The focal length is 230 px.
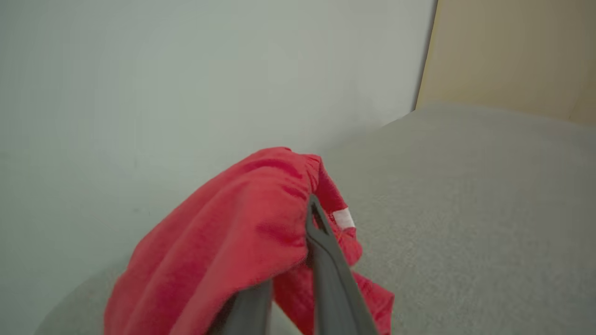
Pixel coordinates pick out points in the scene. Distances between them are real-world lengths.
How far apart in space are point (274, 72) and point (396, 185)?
0.39 m

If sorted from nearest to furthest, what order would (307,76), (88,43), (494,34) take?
1. (88,43)
2. (307,76)
3. (494,34)

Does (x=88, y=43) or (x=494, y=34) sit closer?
(x=88, y=43)

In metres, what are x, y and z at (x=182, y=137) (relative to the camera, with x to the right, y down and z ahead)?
(-0.225, -0.094, 0.447)

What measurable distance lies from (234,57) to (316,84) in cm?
24.5

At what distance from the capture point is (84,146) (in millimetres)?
351

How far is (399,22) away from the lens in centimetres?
73.7

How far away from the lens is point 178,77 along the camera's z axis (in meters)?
0.40

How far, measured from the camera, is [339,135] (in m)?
0.77

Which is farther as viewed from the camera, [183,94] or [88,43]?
[183,94]

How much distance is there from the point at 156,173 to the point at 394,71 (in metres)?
0.84

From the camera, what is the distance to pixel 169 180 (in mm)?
465

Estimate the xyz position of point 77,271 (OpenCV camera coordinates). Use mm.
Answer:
(-417, 165, 416)

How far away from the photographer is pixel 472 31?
813 millimetres

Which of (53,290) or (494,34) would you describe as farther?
(494,34)

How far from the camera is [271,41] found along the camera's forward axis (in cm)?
48.5

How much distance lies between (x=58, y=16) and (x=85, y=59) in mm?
57

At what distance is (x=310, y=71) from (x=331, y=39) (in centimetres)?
10.0

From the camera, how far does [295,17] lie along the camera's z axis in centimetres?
49.8

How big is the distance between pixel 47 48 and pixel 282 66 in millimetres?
400

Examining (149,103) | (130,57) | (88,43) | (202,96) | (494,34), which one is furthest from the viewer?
(494,34)

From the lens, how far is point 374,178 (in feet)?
0.97

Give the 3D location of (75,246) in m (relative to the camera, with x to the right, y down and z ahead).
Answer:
(-0.401, 0.112, 0.397)
